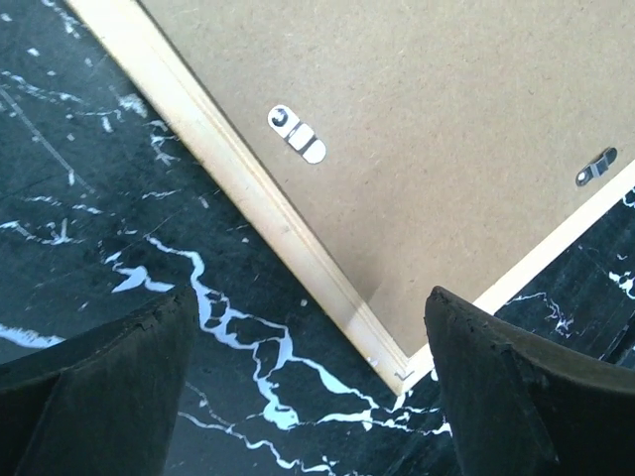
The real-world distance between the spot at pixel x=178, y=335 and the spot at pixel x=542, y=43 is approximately 17 cm.
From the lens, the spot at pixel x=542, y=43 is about 17 cm away.
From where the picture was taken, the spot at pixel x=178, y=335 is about 13 cm away.
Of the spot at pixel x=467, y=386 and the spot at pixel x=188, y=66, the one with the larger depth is the spot at pixel x=188, y=66.
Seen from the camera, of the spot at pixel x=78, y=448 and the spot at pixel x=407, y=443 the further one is the spot at pixel x=407, y=443.
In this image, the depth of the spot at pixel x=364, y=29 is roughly 15 cm.
